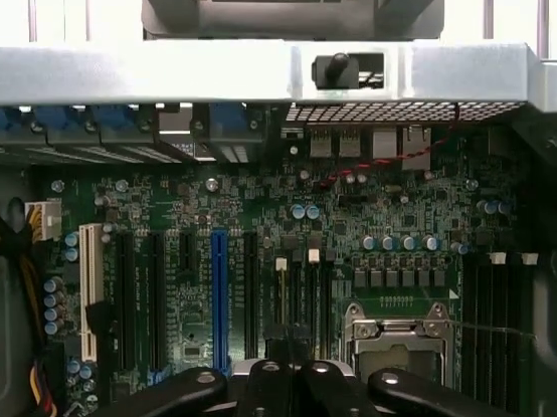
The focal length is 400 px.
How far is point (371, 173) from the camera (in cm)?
25.8
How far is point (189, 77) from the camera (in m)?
0.107
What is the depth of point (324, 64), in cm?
10.8
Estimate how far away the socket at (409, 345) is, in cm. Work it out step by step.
True size: about 7.4 cm
Endpoints: (344, 345), (453, 345)
Apparent size = 453 - 344 = 109 px
Distance from the camera = focal length * true size / apparent size = 400 * 7.4 / 109 = 27.2 cm
